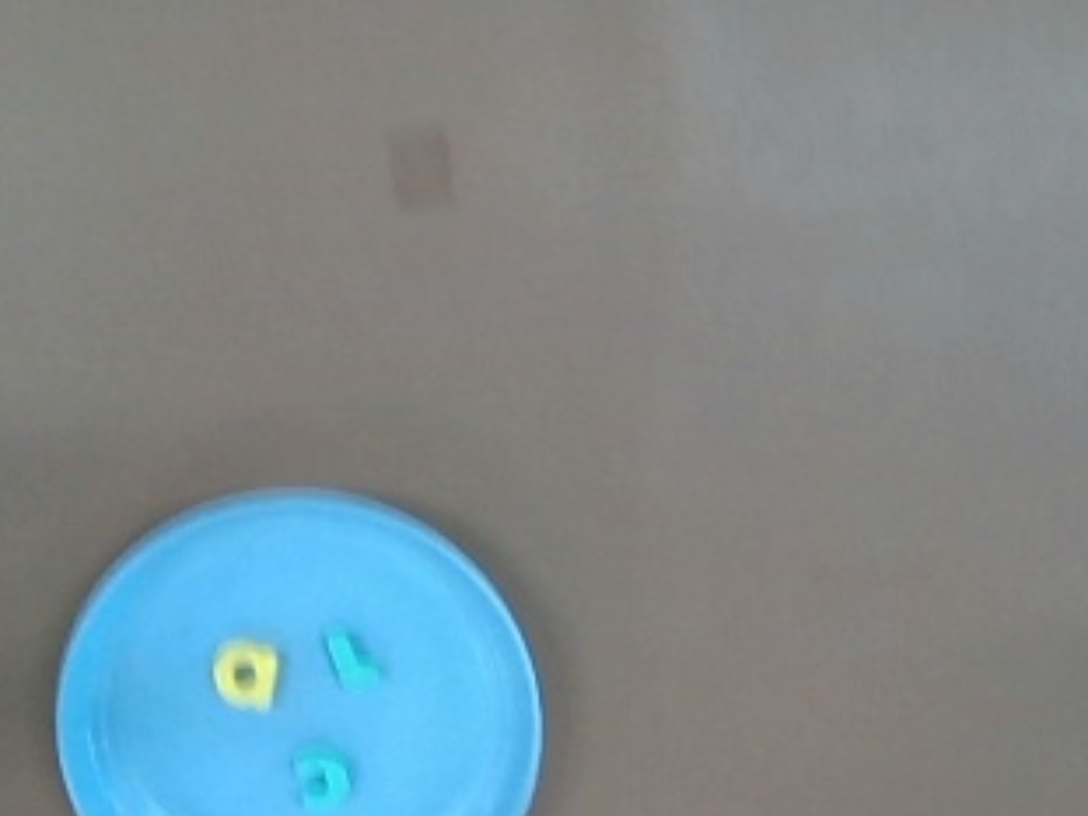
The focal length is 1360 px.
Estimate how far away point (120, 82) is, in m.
0.527
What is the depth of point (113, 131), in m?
0.531
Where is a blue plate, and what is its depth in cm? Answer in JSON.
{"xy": [295, 677], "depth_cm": 57.4}
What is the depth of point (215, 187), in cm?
53.7
